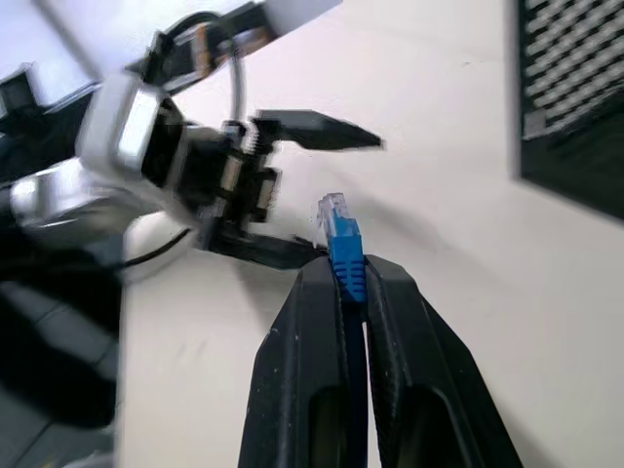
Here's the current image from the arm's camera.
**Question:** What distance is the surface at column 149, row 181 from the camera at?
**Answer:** 18.8 centimetres

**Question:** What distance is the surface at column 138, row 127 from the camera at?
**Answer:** 17.5 centimetres

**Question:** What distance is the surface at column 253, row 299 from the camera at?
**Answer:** 24.8 centimetres

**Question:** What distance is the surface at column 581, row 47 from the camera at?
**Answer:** 15.8 centimetres

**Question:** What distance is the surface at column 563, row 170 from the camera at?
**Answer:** 20.6 centimetres

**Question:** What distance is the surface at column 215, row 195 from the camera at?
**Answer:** 21.4 centimetres

